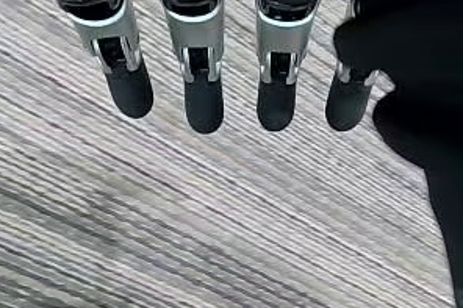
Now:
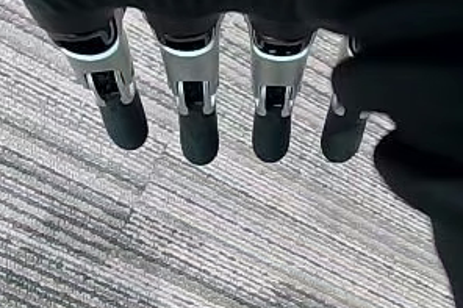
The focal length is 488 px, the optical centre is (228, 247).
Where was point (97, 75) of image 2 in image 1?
moved
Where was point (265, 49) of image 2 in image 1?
moved
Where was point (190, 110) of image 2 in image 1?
moved
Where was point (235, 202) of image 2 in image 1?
[35, 89]
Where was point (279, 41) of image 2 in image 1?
moved
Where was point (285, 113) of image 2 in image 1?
moved
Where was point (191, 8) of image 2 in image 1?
on the gripper
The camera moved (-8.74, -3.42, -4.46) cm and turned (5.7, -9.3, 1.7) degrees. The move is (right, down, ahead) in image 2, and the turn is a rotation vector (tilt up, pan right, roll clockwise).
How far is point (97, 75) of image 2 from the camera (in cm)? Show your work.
In image 1: it moved, so can't triangulate
Depth by eye ≈ 14.3 cm
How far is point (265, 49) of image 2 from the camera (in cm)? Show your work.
In image 1: it moved, so can't triangulate
Depth by eye ≈ 14.8 cm
